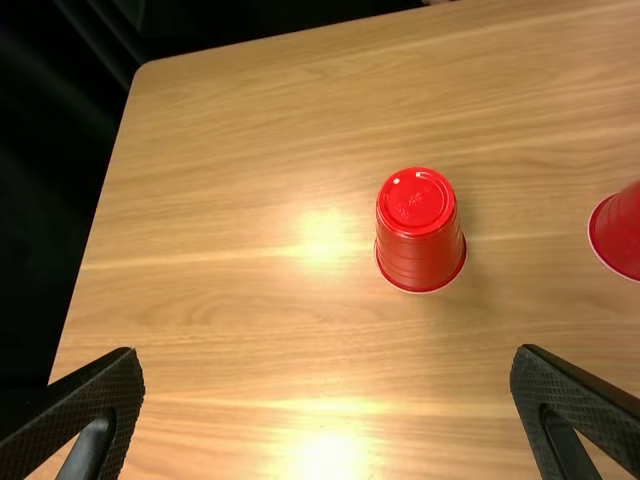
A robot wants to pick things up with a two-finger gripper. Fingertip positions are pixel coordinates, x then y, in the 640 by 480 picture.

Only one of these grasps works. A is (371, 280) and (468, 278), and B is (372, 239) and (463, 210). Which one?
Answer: B

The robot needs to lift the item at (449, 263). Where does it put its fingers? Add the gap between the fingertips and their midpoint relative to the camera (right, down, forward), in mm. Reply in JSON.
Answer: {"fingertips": [[367, 230], [467, 225]], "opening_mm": 84, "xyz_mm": [80, -9, 336]}

